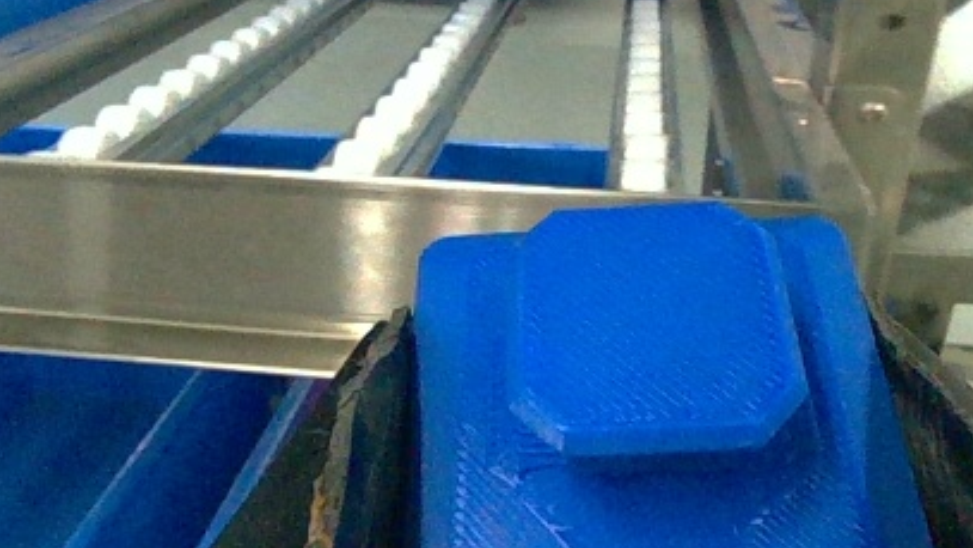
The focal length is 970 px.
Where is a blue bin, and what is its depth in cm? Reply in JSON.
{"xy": [672, 506], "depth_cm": 7.0}
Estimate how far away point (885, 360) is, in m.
0.082
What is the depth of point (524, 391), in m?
0.069
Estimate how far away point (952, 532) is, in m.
0.071
